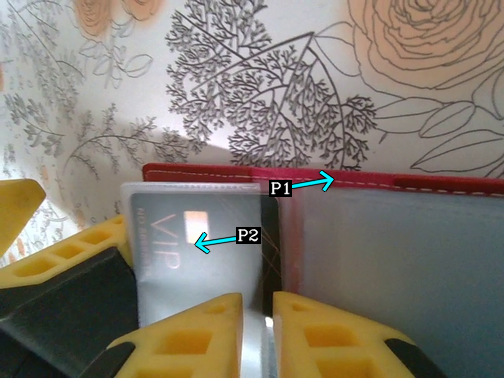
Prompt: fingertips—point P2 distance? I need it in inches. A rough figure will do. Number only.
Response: 1

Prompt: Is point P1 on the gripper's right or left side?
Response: right

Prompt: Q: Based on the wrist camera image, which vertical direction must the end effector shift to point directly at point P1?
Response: up

